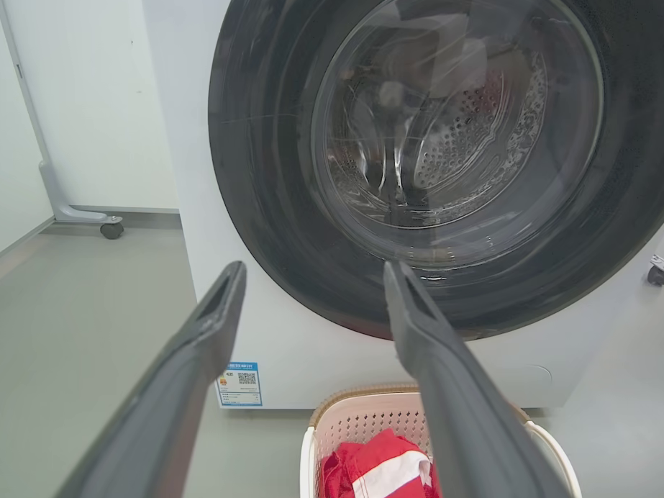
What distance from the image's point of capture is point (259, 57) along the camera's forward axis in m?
0.301

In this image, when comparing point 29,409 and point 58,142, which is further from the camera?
point 58,142

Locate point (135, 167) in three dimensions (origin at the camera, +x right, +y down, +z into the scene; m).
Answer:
(-0.624, -0.260, 1.088)

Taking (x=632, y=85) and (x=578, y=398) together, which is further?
(x=578, y=398)

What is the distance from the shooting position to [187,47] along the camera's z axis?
319 millimetres

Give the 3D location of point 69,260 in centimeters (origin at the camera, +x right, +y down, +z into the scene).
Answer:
(-75.9, 3.4, 96.4)

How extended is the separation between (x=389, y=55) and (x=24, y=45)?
110.6 cm

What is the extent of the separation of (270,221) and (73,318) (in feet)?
2.227

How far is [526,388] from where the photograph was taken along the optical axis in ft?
1.922

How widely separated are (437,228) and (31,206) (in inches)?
47.08

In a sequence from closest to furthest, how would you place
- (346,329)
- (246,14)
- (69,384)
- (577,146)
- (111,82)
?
(246,14)
(577,146)
(346,329)
(69,384)
(111,82)

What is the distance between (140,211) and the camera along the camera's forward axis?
1.166 meters

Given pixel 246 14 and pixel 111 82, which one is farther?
pixel 111 82

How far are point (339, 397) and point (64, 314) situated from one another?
0.710m

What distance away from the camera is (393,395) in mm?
489

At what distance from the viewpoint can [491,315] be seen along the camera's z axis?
0.454m

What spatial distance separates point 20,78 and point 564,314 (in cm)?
138.1

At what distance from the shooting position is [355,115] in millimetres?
376

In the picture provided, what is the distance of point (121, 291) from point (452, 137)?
85.6 cm

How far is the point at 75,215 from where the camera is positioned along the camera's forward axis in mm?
1115

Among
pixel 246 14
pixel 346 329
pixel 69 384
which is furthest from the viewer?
pixel 69 384

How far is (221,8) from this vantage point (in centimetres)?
30.4

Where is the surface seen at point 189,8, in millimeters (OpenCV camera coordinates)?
(-125, -211, 304)
